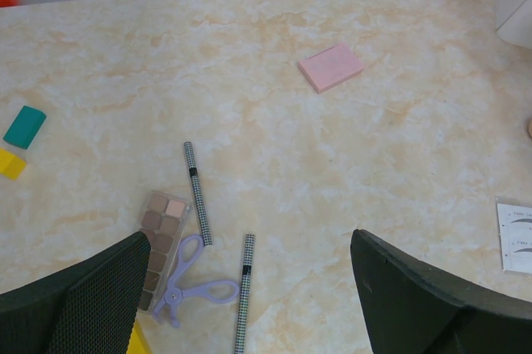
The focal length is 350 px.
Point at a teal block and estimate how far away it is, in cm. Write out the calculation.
Position in the image: (26, 125)
Edges: (13, 145), (36, 109)
Apparent size = sqrt((36 - 13)**2 + (145 - 109)**2) = 43 px
Real size ~ 5.1 cm
Distance from the camera = focal length * real size / apparent size = 350 * 5.1 / 43 = 41.5 cm
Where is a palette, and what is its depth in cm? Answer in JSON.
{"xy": [166, 209], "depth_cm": 40.4}
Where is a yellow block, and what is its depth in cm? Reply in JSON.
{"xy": [2, 161], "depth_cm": 38.8}
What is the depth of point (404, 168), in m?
0.434
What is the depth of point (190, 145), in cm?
42.8
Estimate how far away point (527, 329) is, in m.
0.054
